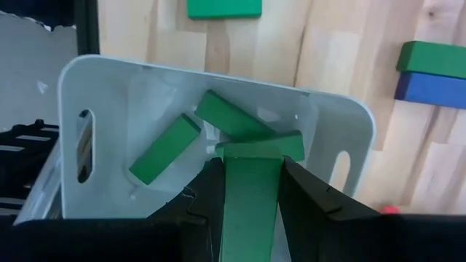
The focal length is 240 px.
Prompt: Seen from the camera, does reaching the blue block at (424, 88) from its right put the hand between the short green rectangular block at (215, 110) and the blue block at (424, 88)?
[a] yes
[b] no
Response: b

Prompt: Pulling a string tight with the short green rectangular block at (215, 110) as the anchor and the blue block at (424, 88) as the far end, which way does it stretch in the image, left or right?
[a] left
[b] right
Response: b

